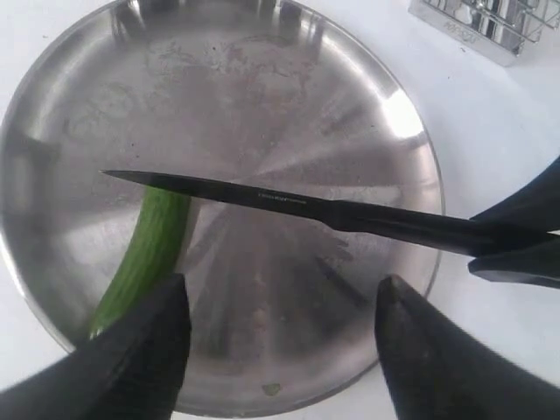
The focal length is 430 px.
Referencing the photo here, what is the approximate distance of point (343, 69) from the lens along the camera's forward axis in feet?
1.01

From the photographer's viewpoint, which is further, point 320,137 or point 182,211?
point 320,137

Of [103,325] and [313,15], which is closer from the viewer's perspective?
[103,325]

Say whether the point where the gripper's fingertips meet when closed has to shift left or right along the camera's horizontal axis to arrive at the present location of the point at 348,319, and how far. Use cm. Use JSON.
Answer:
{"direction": "right", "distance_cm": 3.9}

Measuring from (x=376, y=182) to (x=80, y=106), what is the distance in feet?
0.62

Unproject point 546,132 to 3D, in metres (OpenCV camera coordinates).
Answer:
(0.223, -0.049, 0.362)

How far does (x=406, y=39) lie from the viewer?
0.35 meters

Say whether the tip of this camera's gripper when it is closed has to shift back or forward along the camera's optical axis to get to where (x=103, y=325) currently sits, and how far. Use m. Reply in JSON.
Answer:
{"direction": "forward", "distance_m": 0.084}

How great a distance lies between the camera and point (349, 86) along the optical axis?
308 mm

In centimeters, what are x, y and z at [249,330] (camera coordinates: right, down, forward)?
(-1.6, 7.6, 23.5)

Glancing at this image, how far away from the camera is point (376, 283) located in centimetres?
26.4

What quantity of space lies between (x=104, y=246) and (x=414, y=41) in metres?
0.28

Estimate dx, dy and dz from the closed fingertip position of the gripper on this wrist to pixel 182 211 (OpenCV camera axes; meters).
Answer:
(-0.053, -0.021, 0.108)

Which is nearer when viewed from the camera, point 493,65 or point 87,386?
point 87,386

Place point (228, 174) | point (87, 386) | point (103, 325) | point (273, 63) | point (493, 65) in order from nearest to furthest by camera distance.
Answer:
point (87, 386)
point (103, 325)
point (228, 174)
point (273, 63)
point (493, 65)

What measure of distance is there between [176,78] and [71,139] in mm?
74

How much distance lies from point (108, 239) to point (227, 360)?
0.292 feet

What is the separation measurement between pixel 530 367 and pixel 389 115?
18.8 centimetres

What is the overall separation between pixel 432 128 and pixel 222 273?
0.20m

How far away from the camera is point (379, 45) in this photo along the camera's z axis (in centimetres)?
34.0

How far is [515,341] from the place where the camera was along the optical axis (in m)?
0.28

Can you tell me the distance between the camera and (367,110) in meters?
0.30

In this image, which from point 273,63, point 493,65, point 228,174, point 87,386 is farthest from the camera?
point 493,65

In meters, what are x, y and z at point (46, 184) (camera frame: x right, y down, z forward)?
(-0.123, -0.004, 0.231)

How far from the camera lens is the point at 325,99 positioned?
30.2 centimetres

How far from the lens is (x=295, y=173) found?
10.81 inches

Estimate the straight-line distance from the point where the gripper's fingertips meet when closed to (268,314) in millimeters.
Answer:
127
